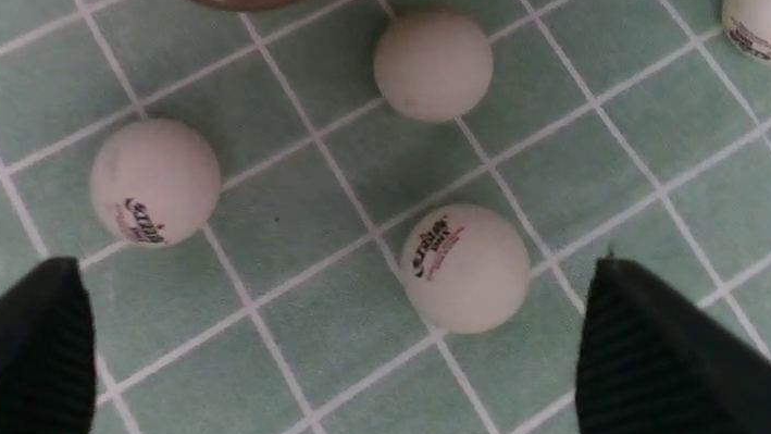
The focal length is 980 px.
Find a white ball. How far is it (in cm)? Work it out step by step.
Position in the image: (467, 263)
Edge pixels: (408, 240), (524, 298)
Size in pixels = √((524 − 408)² + (298 − 240)²) = 130 px
True size ≈ 3.9 cm
Depth = focal length × true size ÷ size in pixels = 980 × 3.9 ÷ 130 = 29.4 cm
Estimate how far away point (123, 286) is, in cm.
31.2
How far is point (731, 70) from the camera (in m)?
0.368
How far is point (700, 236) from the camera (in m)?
0.346
